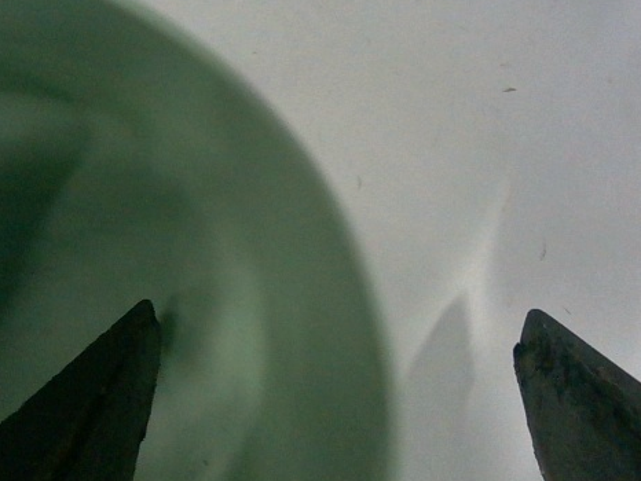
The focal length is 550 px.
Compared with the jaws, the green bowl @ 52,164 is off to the left.
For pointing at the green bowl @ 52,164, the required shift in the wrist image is up.
